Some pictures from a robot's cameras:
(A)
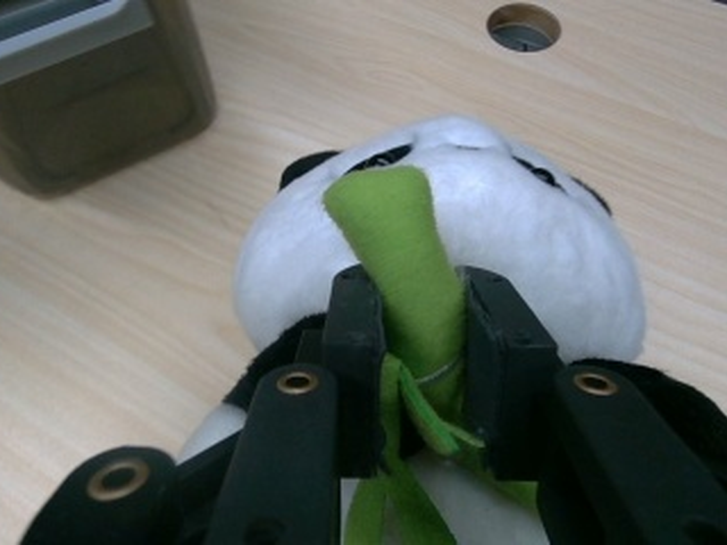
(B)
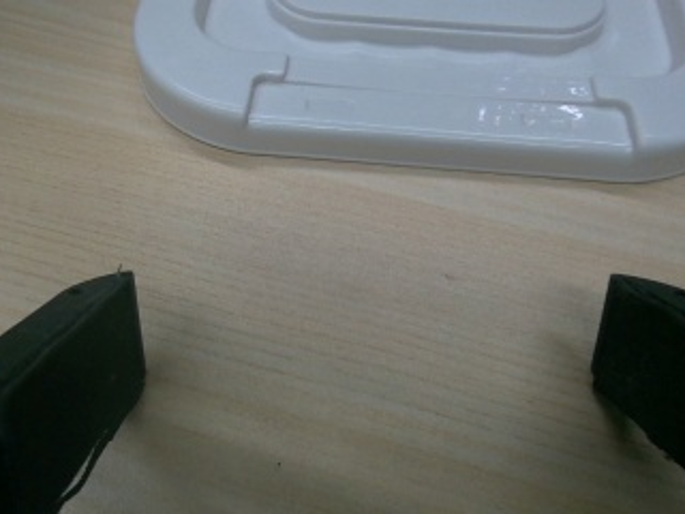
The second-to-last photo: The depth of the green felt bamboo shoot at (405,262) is 9.2 centimeters.
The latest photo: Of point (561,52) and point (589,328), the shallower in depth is point (589,328).
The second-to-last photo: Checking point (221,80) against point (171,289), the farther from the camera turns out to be point (221,80).
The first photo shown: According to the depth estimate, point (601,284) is 12.2 centimeters from the camera.
